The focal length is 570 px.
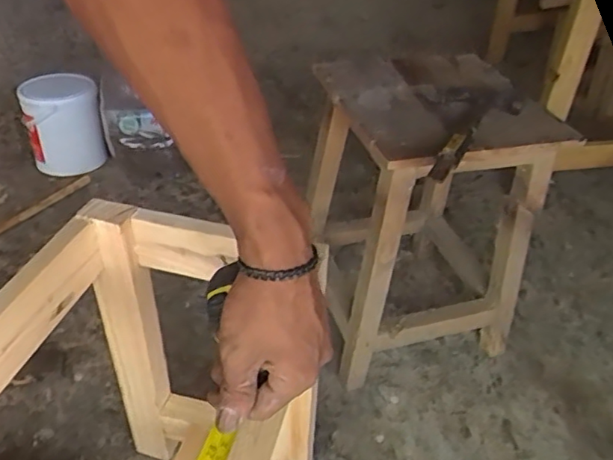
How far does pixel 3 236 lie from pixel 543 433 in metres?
1.138

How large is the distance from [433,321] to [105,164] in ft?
3.111

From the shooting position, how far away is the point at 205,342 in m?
1.074

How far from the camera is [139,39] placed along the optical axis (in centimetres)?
30.0

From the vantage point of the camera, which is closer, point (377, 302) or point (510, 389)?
point (377, 302)

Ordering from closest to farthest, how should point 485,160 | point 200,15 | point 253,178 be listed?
1. point 200,15
2. point 253,178
3. point 485,160

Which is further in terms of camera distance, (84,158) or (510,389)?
(84,158)

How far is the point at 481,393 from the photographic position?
1013mm

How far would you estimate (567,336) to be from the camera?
1163 millimetres

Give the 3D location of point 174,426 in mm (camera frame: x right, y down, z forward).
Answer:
(-180, 268, 785)

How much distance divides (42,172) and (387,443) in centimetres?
107.5

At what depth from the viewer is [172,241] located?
1.997 feet

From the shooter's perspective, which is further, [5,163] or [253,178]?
[5,163]

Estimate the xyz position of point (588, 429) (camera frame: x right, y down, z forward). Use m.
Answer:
(0.480, 0.340, 0.978)

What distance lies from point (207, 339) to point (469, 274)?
19.60 inches

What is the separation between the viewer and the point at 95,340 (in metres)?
1.017

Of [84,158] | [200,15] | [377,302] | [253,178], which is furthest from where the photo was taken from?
[84,158]

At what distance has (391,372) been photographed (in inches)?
41.10

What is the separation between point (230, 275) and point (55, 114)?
1112 mm

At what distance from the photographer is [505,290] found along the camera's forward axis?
102.5 cm

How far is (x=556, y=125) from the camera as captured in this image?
2.765 ft

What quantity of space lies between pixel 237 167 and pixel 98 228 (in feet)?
1.028

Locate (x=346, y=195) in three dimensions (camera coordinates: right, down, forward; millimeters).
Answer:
(108, -94, 1547)
